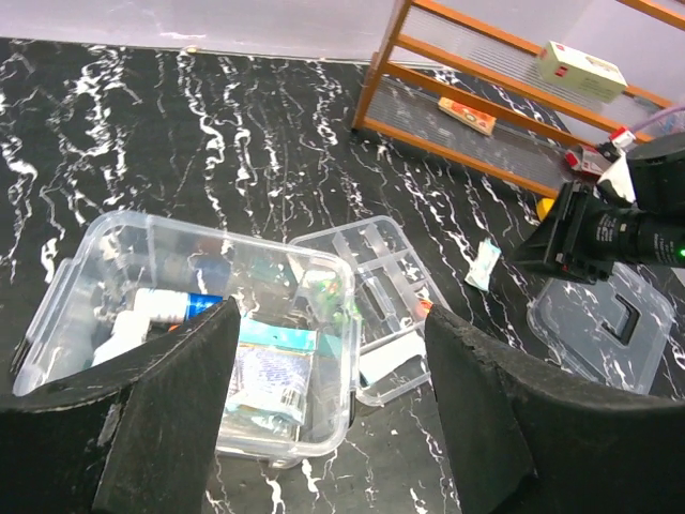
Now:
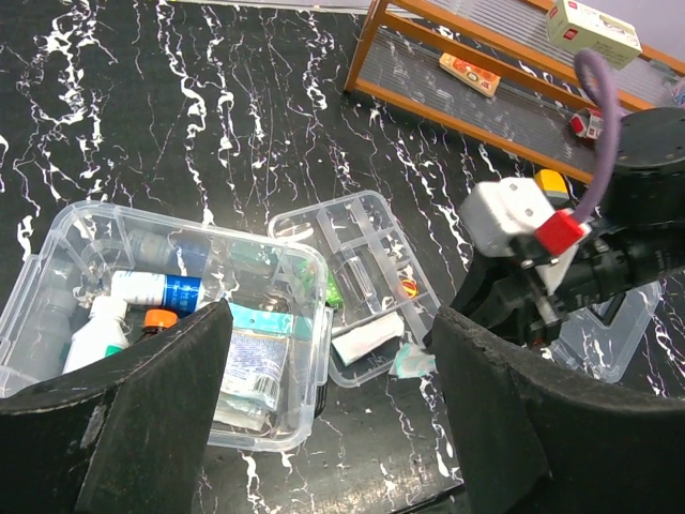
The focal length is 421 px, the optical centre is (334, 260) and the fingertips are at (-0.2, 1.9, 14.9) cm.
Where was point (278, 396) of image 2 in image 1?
[305, 411]
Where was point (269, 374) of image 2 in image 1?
[295, 387]
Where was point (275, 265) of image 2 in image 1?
[295, 286]
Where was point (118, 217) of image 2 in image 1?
[149, 227]
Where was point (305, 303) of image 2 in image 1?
[326, 323]
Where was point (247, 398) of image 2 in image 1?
[274, 413]
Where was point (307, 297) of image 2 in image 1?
[328, 316]
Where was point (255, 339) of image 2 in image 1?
[279, 355]
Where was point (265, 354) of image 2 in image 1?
[291, 368]
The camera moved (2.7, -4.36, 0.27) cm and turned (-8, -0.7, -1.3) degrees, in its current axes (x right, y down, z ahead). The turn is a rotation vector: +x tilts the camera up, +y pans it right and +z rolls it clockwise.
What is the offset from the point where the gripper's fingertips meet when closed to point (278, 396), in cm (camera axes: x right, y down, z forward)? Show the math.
In image 1: (305, 411)
Lens distortion: small
Corrected for the turn = (305, 411) rotated by (8, 0.7, 1.3) degrees = (309, 347)
Disparity in y = 347 − 396 = -49 px
Pixels from centre = 347 − 260 = 87 px
Depth = (focal length × move down − pixels from centre × move ahead) ÷ disparity = (421 × (-4.36) − 87 × 0.27) ÷ (-49) = (-1835.56 − 23.49) ÷ (-49) = -1859.05 ÷ (-49) = 37.9 cm
Right of the camera = (x − centre x) × depth ÷ focal length = (278 − 334) × 37.9 ÷ 421 = -5.0 cm
Down from the camera = (y − centre y) × depth ÷ focal length = (396 − 260) × 37.9 ÷ 421 = 12.2 cm
Offset = (right, down, depth) − fingertips = (-5.0, 12.2, 37.9) − (-0.2, 1.9, 14.9) = (-4.8, 10.3, 23.0) cm
Between the fingers? no
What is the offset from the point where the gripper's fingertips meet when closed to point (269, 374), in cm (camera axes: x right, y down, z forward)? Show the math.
In image 1: (295, 387)
Lens distortion: small
Corrected for the turn = (295, 387) rotated by (8, 0.7, 1.3) degrees = (299, 324)
Disparity in y = 324 − 374 = -50 px
Pixels from centre = 324 − 260 = 64 px
Depth = (focal length × move down − pixels from centre × move ahead) ÷ disparity = (421 × (-4.36) − 64 × 0.27) ÷ (-50) = (-1835.56 − 17.28) ÷ (-50) = -1852.84 ÷ (-50) = 37.1 cm
Right of the camera = (x − centre x) × depth ÷ focal length = (269 − 334) × 37.1 ÷ 421 = -5.7 cm
Down from the camera = (y − centre y) × depth ÷ focal length = (374 − 260) × 37.1 ÷ 421 = 10.0 cm
Offset = (right, down, depth) − fingertips = (-5.7, 10.0, 37.1) − (-0.2, 1.9, 14.9) = (-5.5, 8.1, 22.2) cm
Between the fingers? no
